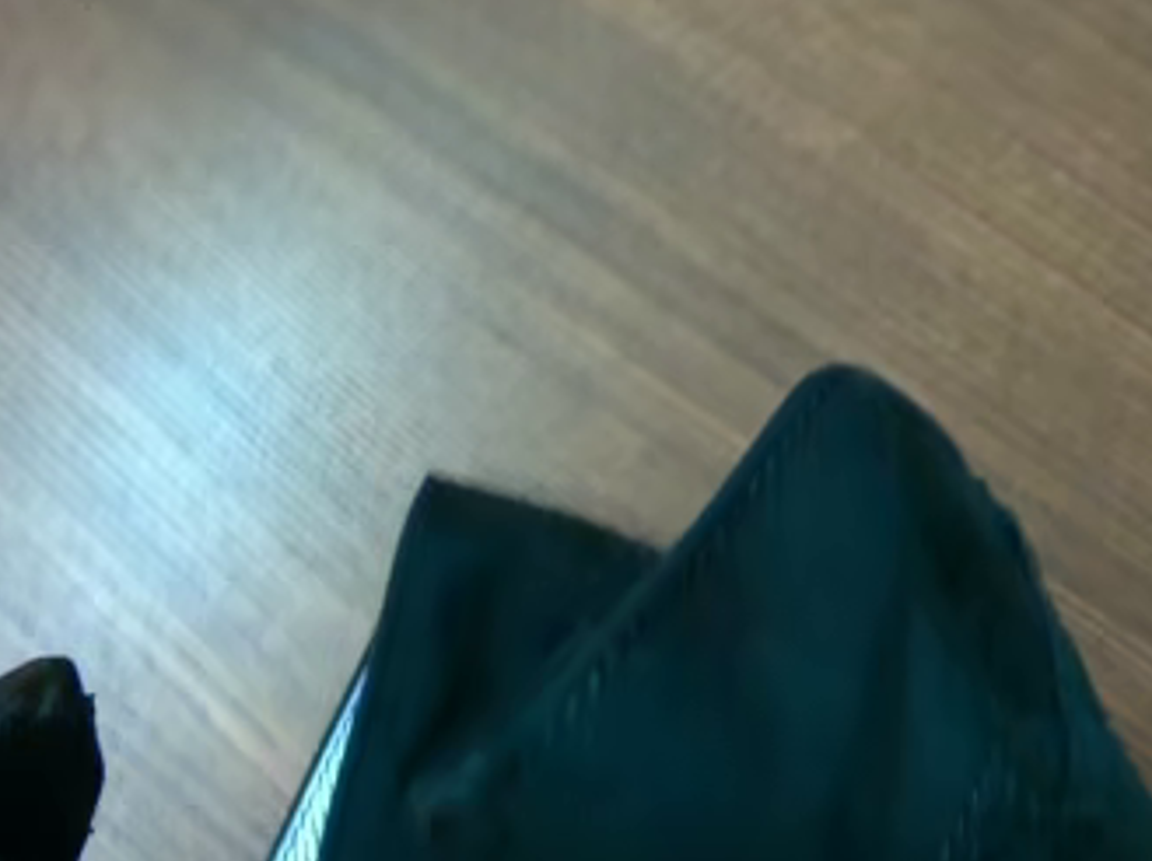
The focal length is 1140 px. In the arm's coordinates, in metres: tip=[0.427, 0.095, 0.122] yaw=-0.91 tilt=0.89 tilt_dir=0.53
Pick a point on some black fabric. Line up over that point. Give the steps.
Black fabric: at (751, 736)
Where the gripper would land: (544, 779)
Gap right in the image ~ 0.036 m
Gap up in the image ~ 0.007 m
Image right, in the arm's axes = (cos(yaw), sin(yaw)) = (cos(-0.91), sin(-0.91)) = (0.614, -0.790)
Image up, in the arm's axes = (-sin(yaw), cos(yaw)) = (0.790, 0.614)
Move = gap right * image right + gap up * image up = 0.036 * (0.614, -0.790) + 0.007 * (0.790, 0.614) = (0.028, -0.024) m
New position = tip + move = (0.427, 0.095) + (0.028, -0.024) = (0.455, 0.071) m
Distance to move = sqrt(0.028**2 + (-0.024)**2) = 0.037 m
Already lined up (within 0.02 m)? 0.037 >= 0.02, so no
